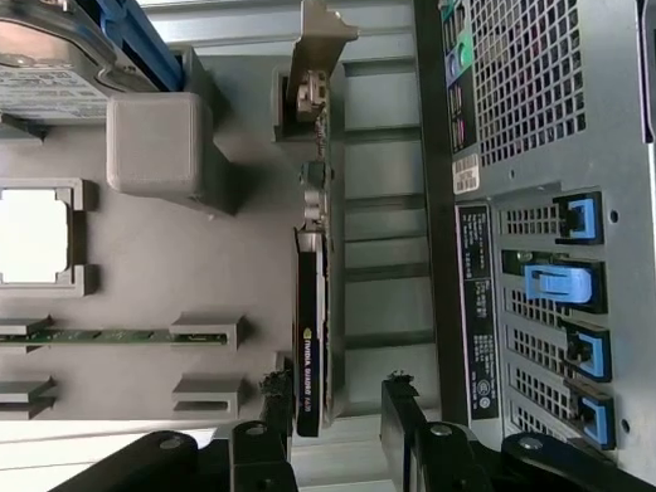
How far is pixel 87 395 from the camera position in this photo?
10.93 inches

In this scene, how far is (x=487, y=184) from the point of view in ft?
0.749

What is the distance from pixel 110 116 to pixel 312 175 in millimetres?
93

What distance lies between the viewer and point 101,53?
0.168 m

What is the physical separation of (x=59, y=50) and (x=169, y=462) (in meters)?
0.139

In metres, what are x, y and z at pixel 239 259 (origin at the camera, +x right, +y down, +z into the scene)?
(-0.050, 0.008, 0.282)

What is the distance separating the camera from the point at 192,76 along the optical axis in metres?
0.243

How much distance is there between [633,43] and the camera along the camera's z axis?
12.6cm

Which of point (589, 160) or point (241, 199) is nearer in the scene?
point (589, 160)

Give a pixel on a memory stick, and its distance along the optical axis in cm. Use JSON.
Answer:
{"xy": [98, 335], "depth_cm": 26.5}

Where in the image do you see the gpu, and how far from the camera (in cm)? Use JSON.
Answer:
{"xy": [309, 320], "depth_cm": 21.0}

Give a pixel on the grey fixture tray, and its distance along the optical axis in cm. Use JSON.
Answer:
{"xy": [161, 268], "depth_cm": 27.9}

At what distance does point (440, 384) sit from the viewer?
28.0cm

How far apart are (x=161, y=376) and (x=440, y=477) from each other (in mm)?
226

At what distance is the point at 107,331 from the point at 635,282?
252 mm

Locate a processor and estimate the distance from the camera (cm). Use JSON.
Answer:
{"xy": [28, 237], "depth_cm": 25.9}

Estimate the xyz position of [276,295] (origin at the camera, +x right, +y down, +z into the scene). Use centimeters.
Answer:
(-3.0, 2.8, 28.3)

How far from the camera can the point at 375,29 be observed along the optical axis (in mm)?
288

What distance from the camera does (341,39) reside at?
0.545ft

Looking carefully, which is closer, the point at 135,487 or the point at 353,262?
the point at 135,487

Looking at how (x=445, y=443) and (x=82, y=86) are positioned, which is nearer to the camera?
(x=445, y=443)
